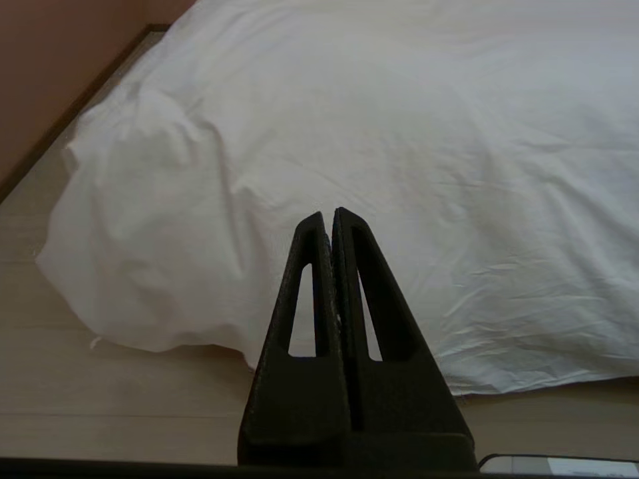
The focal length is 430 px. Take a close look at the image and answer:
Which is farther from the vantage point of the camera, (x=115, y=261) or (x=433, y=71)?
(x=115, y=261)

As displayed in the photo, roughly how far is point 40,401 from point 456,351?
0.751 metres

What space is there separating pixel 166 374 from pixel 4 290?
1.595 feet

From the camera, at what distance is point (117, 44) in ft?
6.802

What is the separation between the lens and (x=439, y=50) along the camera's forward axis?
54.3cm

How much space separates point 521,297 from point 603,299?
10.7cm

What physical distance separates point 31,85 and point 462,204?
1.493 m

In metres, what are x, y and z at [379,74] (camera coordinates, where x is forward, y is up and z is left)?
(0.518, 0.193, -0.069)

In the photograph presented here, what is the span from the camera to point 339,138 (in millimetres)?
510

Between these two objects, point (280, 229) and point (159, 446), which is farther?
point (159, 446)

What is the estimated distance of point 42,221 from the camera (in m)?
1.172

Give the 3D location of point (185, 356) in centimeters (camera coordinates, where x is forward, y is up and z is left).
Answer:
(87.6, -24.0, 27.7)

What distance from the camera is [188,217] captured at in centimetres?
53.1

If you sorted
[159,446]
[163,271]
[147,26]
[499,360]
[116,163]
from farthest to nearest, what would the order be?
[147,26] > [159,446] > [499,360] > [163,271] > [116,163]

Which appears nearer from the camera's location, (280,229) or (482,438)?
(280,229)

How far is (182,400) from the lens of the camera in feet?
2.643

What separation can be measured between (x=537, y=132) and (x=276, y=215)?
1.032 ft

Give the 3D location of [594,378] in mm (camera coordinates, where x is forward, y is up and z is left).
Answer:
(703, -218, -430)

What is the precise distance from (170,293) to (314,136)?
0.288 meters

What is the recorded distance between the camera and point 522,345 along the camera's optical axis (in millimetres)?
612

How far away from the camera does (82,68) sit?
1.727m

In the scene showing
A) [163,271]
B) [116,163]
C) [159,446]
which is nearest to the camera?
[116,163]

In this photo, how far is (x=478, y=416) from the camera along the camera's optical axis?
81.3 centimetres
